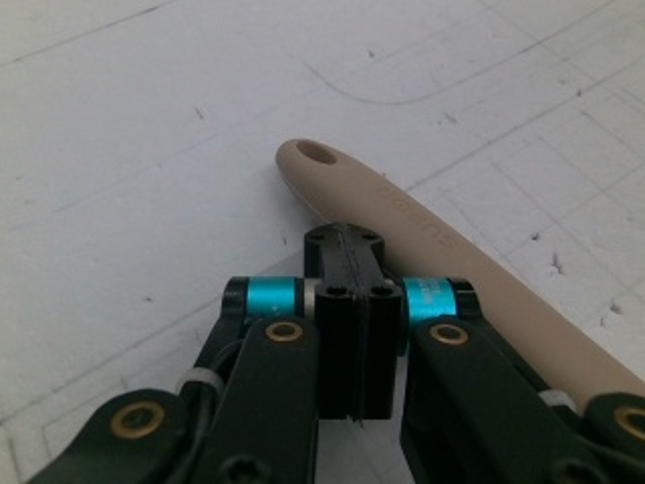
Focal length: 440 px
Question: Using depth, how far is the spot at [216, 289] from the spot at [545, 124]?
Answer: 11.4 centimetres

Question: What depth would a depth sensor at the camera report for the spot at [351, 81]?
Answer: 15.1 centimetres

Question: Okay, the spot at [545, 124] versus the spot at [619, 247]: which one's closer to the camera?
Answer: the spot at [619, 247]

Question: What's the distance from my viewpoint to the spot at [498, 462]?
Answer: 4.7 centimetres

